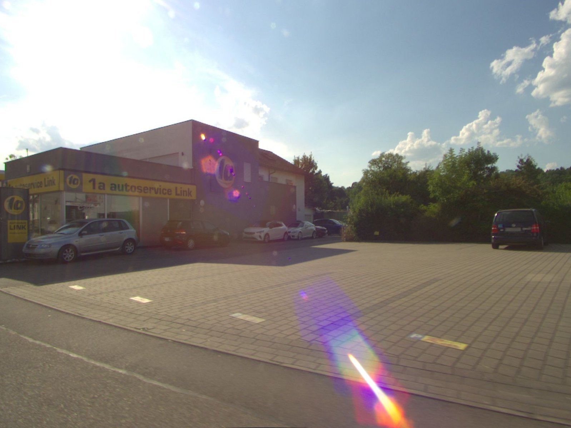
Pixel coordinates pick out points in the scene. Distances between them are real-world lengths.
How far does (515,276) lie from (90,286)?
377 inches

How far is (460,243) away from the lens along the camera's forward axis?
66.0 ft

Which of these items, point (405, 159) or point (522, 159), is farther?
point (405, 159)

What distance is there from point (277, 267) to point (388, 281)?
3.69m

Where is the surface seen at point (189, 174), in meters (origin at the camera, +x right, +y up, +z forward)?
(-5.52, 2.19, 19.82)

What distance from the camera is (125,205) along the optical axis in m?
17.1

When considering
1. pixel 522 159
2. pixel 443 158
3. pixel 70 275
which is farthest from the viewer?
pixel 522 159

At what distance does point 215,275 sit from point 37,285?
165 inches

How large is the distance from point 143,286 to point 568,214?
780 inches

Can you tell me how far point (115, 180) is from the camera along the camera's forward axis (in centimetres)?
1564

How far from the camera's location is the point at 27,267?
11.0 m

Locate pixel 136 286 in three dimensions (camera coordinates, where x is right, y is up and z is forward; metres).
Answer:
(-3.34, -1.57, 7.63)

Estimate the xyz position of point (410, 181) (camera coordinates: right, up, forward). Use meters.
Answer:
(10.36, 2.57, 30.04)

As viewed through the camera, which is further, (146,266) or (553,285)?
(146,266)

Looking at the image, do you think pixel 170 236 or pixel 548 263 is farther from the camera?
pixel 170 236

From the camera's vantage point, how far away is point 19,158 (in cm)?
1729

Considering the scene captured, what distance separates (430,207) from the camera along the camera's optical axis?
2669 centimetres

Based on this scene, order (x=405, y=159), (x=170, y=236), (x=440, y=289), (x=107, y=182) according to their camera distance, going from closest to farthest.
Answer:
(x=440, y=289), (x=107, y=182), (x=170, y=236), (x=405, y=159)

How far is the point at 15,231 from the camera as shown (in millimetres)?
12159

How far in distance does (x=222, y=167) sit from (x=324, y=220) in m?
24.2

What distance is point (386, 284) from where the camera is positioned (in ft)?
24.2

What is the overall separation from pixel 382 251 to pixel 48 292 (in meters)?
12.6

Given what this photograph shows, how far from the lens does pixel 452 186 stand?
21.8 metres
